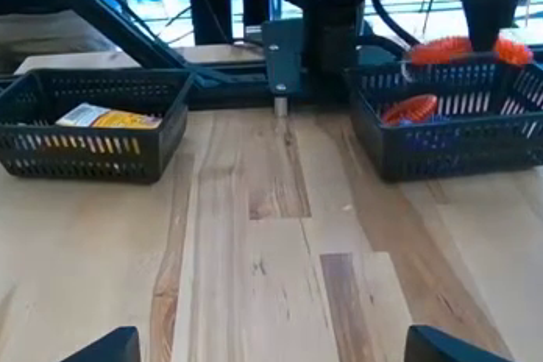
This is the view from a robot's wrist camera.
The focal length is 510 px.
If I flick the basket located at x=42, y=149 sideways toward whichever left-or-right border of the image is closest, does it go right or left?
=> left
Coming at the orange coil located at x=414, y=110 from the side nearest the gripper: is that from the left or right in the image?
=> left
